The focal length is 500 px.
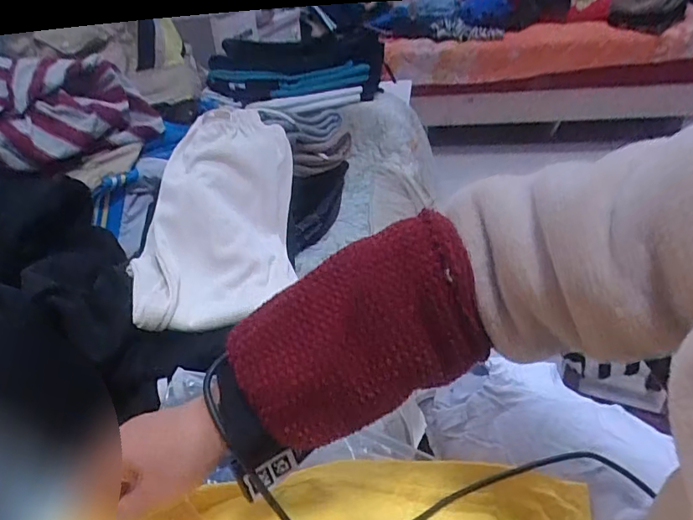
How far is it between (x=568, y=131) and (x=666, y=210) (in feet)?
6.67

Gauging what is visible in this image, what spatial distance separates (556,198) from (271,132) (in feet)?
1.77

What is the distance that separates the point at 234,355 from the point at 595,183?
0.743 ft

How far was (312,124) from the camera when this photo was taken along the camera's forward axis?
1.00 meters

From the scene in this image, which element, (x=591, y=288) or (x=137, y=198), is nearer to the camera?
(x=591, y=288)

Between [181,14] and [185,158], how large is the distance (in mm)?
767

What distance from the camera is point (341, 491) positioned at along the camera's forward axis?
1.315ft

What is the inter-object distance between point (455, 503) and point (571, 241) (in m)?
0.28

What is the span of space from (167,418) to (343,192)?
0.86 metres

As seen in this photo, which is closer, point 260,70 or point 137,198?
point 137,198

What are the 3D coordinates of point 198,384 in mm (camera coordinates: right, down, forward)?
(-146, 122, 484)

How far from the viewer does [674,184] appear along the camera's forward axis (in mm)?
225

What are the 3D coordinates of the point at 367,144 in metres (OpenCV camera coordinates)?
(0.049, -0.279, 1.227)

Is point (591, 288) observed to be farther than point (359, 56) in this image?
No

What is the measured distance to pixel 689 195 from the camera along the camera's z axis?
219mm

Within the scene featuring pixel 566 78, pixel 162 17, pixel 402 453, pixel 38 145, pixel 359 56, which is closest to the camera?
pixel 402 453

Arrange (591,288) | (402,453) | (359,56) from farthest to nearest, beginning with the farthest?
(359,56) → (402,453) → (591,288)

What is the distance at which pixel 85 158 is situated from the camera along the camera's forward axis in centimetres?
80.7

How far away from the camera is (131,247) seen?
81.7 centimetres

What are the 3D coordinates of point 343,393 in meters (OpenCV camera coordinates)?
(-0.002, 0.081, 0.304)

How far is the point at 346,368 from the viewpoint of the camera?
302 mm

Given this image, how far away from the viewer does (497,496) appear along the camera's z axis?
1.438 ft

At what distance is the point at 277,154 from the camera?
715 millimetres
